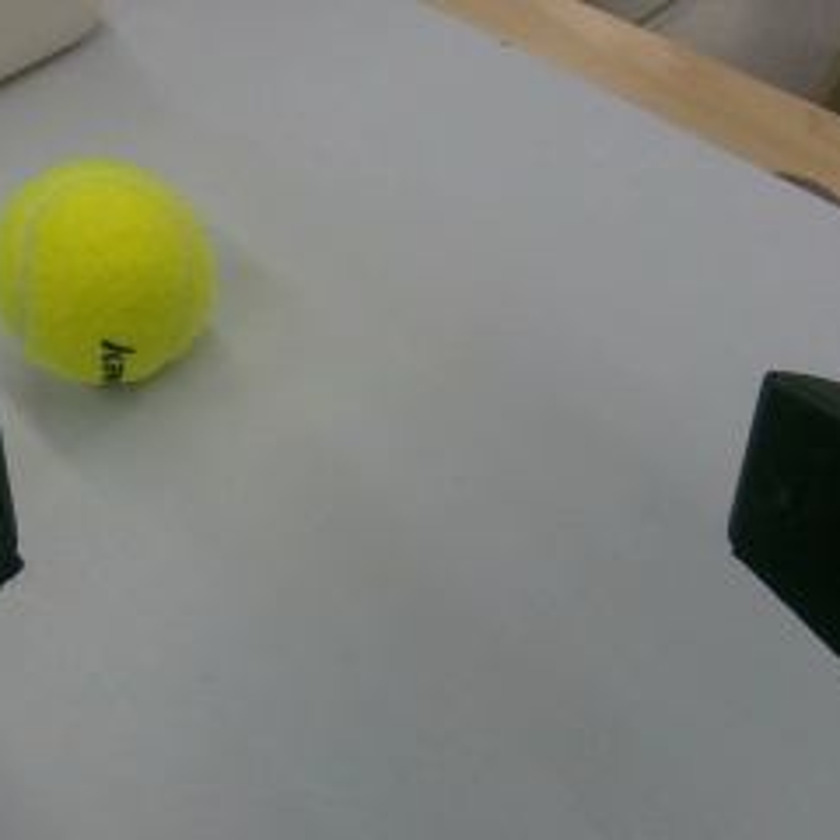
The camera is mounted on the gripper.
the yellow tennis ball @ (106, 267) physical width:
6.1 centimeters
the yellow tennis ball @ (106, 267) z-depth:
20.4 centimeters
Euclidean distance the yellow tennis ball @ (106, 267) to the wooden strip @ (806, 145):
34.4 centimeters
